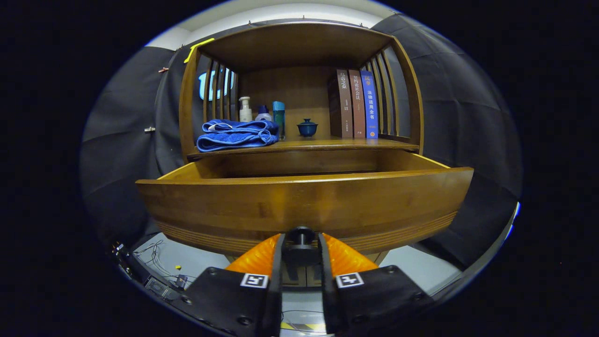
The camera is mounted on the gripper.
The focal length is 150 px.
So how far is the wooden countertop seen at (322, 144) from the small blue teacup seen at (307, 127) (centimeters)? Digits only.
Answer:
23.1
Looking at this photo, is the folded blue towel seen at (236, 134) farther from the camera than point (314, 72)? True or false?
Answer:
False.
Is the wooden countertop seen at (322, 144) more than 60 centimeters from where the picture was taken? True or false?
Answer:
False.
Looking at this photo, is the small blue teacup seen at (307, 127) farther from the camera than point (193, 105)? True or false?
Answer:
False.
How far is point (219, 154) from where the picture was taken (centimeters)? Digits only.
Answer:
27.9
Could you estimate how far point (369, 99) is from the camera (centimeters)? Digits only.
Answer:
38.4
